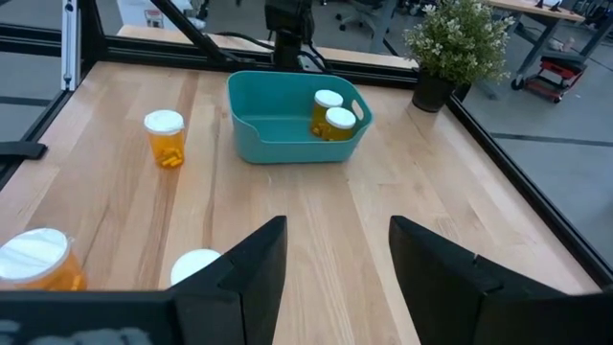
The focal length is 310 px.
Q1. At what distance from the camera does the spot at pixel (224, 228) appear? Answer in a sentence.
A1. It's roughly 36.2 cm from the lens.

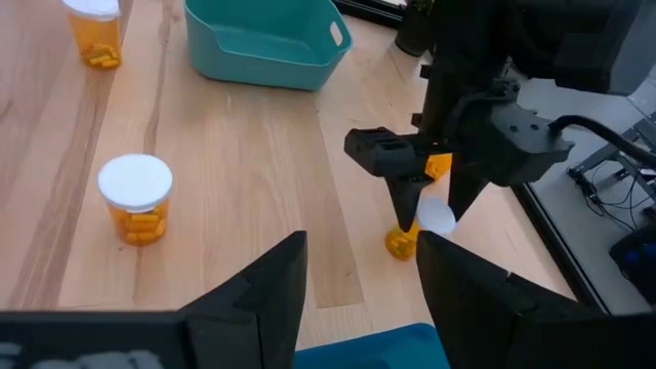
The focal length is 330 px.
Q2. At what distance from the camera does the spot at pixel (447, 151) appear? Answer in a sentence.
A2. It's roughly 26.5 cm from the lens.

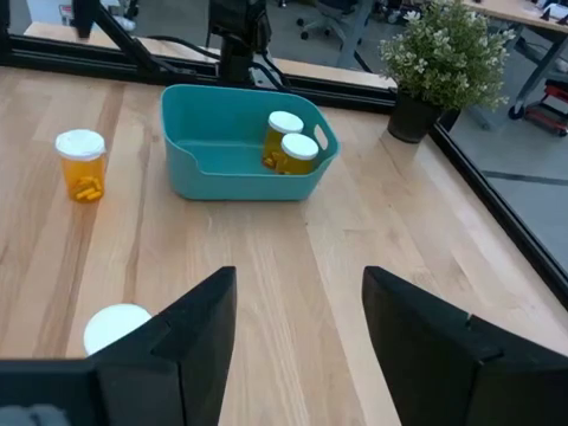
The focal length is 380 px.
Q3. At what distance from the camera does the spot at pixel (246, 284) appear? Answer in a sentence.
A3. It's roughly 37.6 cm from the lens.

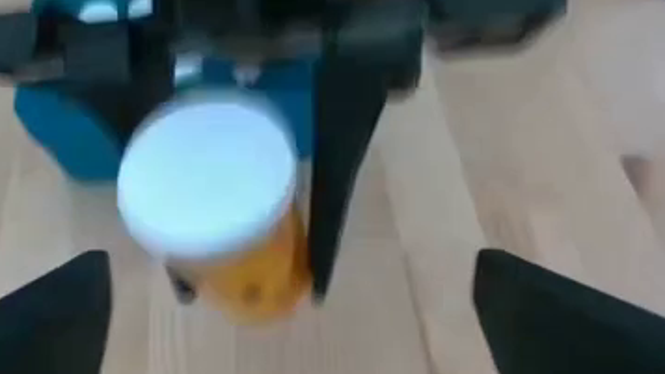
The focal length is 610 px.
Q4. At what distance from the camera does the spot at pixel (570, 170) appear? Answer in a sentence.
A4. It's roughly 38.2 cm from the lens.

